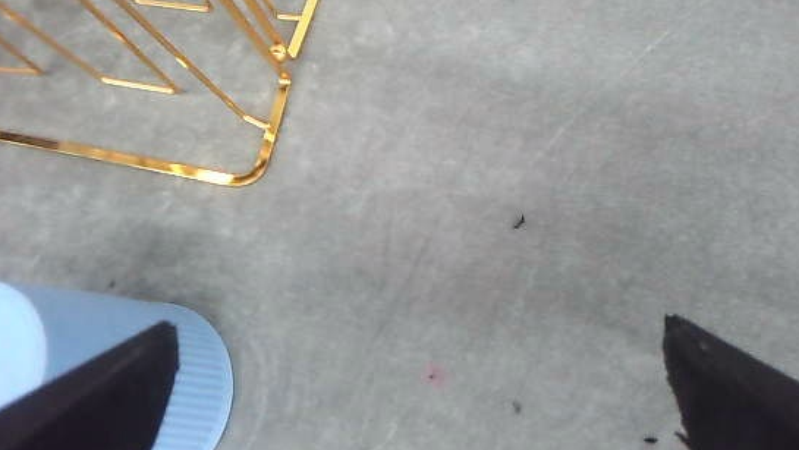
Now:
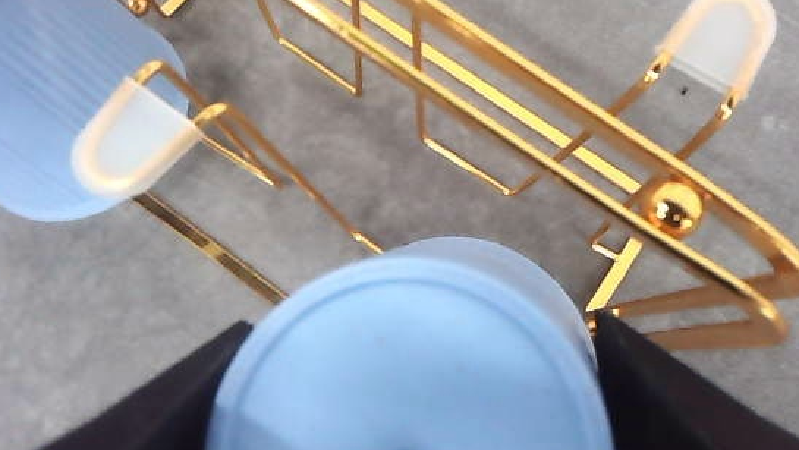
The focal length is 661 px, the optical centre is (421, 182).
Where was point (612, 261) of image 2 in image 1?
[296, 23]
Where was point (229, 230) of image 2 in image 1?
[16, 119]
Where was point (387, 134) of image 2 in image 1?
[113, 12]
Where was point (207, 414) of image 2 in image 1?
on the gripper
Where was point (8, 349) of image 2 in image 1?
out of view
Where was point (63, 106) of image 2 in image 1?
out of view
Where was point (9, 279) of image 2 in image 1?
out of view
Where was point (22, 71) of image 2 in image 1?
out of view
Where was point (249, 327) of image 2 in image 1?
on the gripper
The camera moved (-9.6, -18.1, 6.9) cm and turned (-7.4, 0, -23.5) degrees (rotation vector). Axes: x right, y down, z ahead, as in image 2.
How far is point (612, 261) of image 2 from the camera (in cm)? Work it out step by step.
Same point in image 1: (296, 23)
Lens distortion: small
Without the rotation = (296, 23) rotated by (7.4, 0, 23.5) degrees = (385, -108)
Shift in y = -108 - 261 = -369 px
Pixels from centre = -108 - 182 = -290 px
Depth = (focal length * move down - pixels from centre * move ahead) / shift = (661 * (-18.1) - (-290) * 6.9) / (-369) = (-11964.1 - (-2001)) / (-369) = -9963.1 / (-369) = 27.0 cm
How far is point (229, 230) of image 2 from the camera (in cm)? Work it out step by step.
Same point in image 1: (16, 119)
Lens distortion: small
Without the rotation = (16, 119) rotated by (7.4, 0, 23.5) degrees = (79, -130)
Shift in y = -130 - 230 = -360 px
Pixels from centre = -130 - 182 = -312 px
Depth = (focal length * move down - pixels from centre * move ahead) / shift = (661 * (-18.1) - (-312) * 6.9) / (-360) = (-11964.1 - (-2152.8)) / (-360) = -9811.3 / (-360) = 27.3 cm
